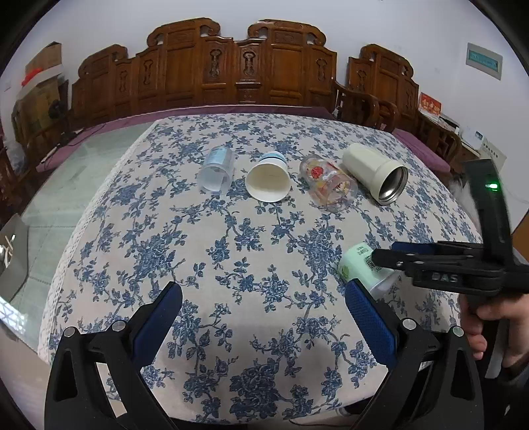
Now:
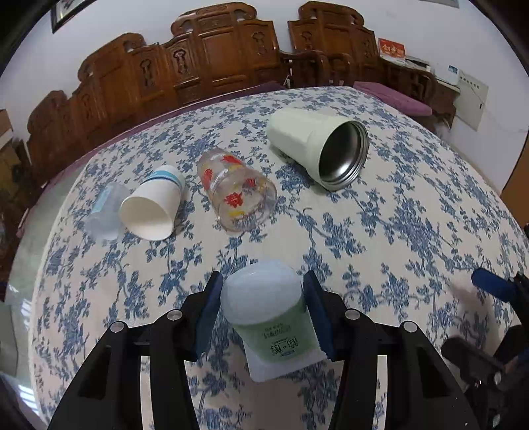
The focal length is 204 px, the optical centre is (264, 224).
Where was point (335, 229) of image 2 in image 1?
[381, 226]
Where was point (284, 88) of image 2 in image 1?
[332, 116]
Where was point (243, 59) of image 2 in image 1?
[303, 79]
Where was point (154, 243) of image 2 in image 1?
[262, 203]
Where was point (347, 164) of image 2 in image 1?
[390, 191]
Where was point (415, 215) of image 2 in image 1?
[425, 232]
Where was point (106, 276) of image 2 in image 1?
[209, 216]
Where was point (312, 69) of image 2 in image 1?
[362, 109]
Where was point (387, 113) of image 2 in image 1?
[416, 164]
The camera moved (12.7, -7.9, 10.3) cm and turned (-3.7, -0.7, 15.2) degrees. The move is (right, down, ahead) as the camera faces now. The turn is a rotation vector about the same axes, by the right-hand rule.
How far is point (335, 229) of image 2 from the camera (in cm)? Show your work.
In image 1: (381, 226)
Lens distortion: too large to triangulate
Estimated depth: about 21.2 cm
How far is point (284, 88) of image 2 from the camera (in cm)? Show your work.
In image 1: (332, 116)
Lens distortion: too large to triangulate
Estimated depth: about 92.9 cm
